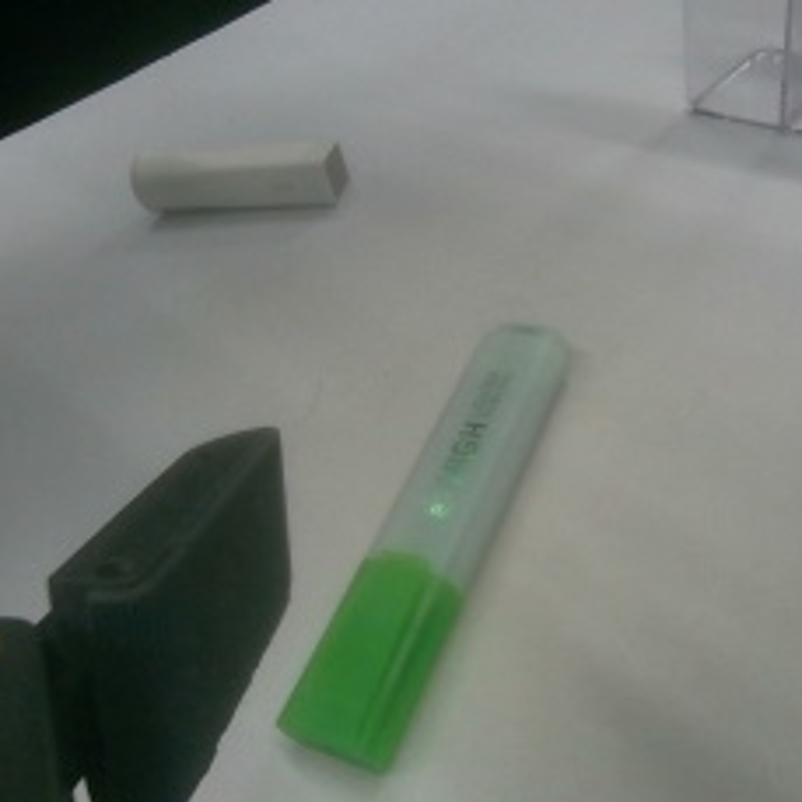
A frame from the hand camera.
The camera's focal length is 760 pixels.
Input: Where in the image do you see the highlighter, and how far from the camera (in m)?
Output: (446,534), 0.171 m
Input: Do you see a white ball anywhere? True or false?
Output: false
Input: Where in the image do you see a white eraser, and how far from the camera (in m)?
Output: (239,173), 0.303 m
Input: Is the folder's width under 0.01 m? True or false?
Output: I can't tell, because I don't see any folder.
